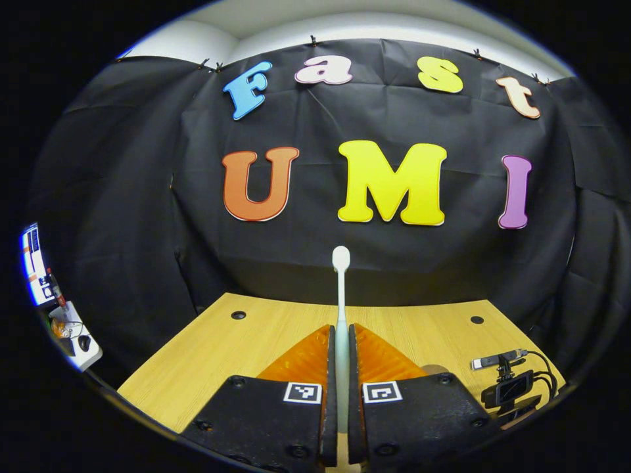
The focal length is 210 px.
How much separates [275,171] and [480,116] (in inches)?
30.42

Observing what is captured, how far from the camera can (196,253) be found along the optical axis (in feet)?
2.39

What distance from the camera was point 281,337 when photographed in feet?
1.69

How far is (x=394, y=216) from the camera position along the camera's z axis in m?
0.59

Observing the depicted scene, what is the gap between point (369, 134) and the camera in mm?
568

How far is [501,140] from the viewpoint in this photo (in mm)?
433

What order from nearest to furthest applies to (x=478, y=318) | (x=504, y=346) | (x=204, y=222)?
(x=504, y=346) < (x=478, y=318) < (x=204, y=222)

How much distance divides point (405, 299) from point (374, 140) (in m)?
0.60

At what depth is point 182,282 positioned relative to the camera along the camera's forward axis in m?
0.72

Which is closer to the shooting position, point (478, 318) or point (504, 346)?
point (504, 346)

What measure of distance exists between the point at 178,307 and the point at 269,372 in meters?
0.87

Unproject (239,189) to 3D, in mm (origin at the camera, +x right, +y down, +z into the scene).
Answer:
(-266, -182, 678)

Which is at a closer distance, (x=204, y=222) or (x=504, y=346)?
(x=504, y=346)

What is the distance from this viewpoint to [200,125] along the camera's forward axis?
2.146ft

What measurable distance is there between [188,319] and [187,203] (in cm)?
54.4

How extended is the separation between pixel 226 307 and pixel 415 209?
0.72 meters

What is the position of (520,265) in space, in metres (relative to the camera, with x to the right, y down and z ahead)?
(0.756, 0.119, 0.497)

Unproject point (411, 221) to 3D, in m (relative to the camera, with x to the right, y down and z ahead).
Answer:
(0.281, -0.054, 0.574)

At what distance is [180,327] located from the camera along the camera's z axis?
69.8 cm

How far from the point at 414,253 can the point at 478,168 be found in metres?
0.39

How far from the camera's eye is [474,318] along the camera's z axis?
0.50 metres

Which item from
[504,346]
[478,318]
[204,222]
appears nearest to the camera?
[504,346]

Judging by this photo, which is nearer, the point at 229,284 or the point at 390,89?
the point at 390,89
